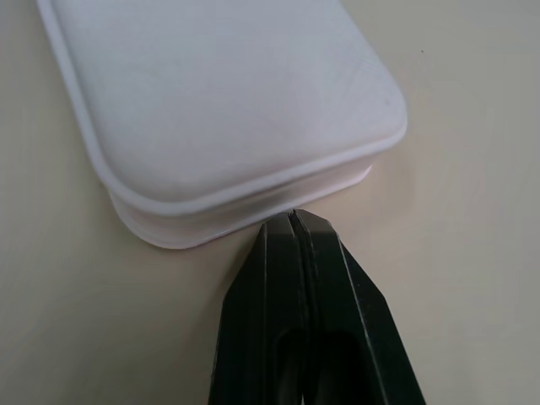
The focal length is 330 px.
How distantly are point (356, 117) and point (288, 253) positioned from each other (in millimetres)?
41

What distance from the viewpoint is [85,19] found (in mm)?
85

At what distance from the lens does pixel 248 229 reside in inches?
3.63

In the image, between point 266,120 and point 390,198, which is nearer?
point 266,120

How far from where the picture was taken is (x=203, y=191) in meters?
0.070

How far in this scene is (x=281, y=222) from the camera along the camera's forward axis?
79 mm

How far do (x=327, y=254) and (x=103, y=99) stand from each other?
0.198 ft

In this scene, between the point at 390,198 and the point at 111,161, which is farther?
the point at 390,198

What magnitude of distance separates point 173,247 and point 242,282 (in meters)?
0.034

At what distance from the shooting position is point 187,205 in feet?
0.229

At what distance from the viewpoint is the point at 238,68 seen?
0.284 ft

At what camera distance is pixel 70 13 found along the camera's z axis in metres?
0.086

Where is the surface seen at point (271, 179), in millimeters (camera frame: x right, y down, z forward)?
(1, -5, 73)

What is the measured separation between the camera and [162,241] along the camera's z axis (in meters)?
0.087

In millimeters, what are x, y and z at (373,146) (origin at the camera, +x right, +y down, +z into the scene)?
(29, -15, 88)

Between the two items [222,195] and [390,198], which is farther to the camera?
[390,198]

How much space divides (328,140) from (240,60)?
0.032 meters

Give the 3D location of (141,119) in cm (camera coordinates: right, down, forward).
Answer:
(-2.8, -1.8, 7.4)

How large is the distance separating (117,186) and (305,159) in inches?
1.66

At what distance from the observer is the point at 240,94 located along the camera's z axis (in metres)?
0.083

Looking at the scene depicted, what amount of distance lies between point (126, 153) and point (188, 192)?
0.016 m
